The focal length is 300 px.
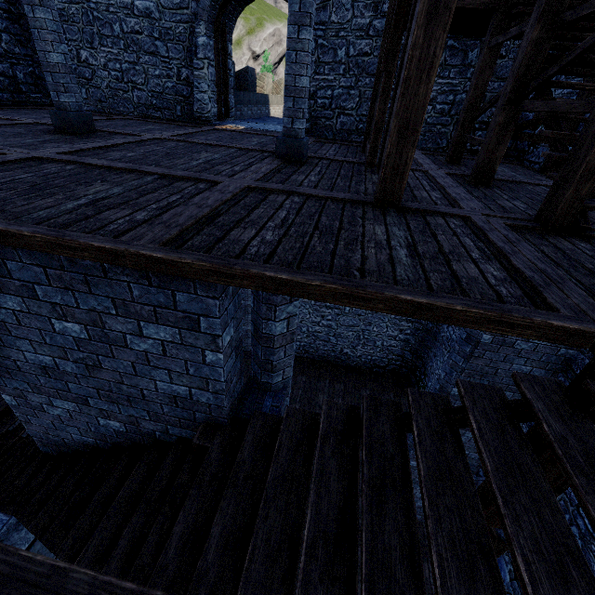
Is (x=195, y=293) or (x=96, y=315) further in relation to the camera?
(x=96, y=315)

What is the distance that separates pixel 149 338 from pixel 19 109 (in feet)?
37.2

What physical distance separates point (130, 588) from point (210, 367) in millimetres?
2043

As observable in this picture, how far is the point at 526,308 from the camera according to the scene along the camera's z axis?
185cm

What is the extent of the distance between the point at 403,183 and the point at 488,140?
2.87 metres

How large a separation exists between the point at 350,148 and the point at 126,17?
26.5 ft

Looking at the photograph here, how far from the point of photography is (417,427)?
2209mm

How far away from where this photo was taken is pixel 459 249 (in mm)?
2648

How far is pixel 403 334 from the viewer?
13.3m

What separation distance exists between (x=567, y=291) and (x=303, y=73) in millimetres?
4911

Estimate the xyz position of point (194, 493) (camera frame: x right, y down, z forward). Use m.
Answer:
(-0.89, 1.70, 2.58)

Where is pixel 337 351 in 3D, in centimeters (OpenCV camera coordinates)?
(199, 267, 1462)

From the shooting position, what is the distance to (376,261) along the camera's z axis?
7.53 feet

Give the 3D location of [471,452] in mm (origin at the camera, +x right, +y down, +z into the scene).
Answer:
(4305, 3823, 7348)

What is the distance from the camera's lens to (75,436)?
3957mm

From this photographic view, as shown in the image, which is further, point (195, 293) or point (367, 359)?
point (367, 359)

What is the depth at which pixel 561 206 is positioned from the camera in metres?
3.15

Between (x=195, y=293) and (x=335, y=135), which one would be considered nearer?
(x=195, y=293)

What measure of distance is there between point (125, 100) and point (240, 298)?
1153cm

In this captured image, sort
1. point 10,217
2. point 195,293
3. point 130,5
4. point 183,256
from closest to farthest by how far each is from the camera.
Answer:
1. point 183,256
2. point 195,293
3. point 10,217
4. point 130,5

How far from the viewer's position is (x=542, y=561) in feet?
4.67

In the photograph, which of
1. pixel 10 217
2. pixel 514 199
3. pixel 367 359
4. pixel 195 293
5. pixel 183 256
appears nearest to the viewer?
pixel 183 256

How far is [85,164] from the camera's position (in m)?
4.02
